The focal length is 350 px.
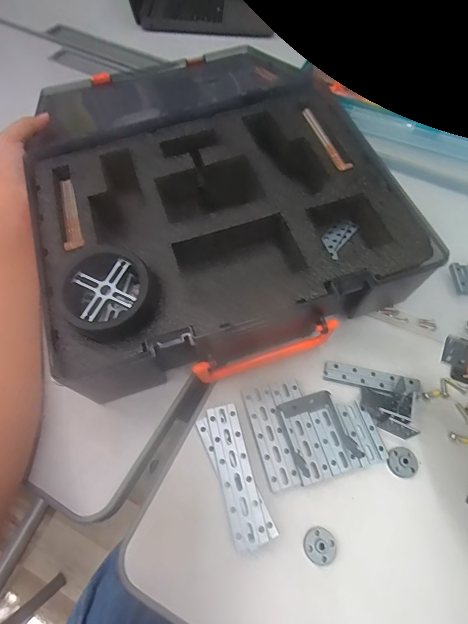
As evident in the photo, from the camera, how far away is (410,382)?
30.1 cm

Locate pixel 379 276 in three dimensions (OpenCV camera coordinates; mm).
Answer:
(111, -27, 268)

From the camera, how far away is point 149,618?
0.344 metres

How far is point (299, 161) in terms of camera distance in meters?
0.321

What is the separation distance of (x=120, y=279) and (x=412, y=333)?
260 millimetres

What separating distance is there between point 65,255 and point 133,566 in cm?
23.5

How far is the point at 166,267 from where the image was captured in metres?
0.276

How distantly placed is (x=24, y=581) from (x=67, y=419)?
0.706 metres

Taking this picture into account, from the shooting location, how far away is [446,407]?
0.975 feet

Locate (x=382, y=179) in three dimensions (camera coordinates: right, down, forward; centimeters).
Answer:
(13.1, -11.6, 31.0)

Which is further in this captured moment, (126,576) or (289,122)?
(289,122)

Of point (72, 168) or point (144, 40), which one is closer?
point (72, 168)

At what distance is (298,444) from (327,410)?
3.7 cm

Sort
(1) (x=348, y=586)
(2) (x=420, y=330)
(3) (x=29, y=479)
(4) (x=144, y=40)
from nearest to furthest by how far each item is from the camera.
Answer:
(1) (x=348, y=586)
(3) (x=29, y=479)
(2) (x=420, y=330)
(4) (x=144, y=40)

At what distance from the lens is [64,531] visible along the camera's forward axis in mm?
764

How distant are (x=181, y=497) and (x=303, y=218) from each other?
0.236 metres

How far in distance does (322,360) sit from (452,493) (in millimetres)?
136

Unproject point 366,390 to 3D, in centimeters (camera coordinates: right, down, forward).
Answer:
(11.3, 6.7, 30.1)

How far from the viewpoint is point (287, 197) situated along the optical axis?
0.304m

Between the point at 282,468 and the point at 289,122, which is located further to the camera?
the point at 289,122

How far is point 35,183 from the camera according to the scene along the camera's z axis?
1.047 feet

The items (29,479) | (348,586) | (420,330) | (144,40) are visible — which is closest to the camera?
(348,586)

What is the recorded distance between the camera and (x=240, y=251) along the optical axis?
31.9cm
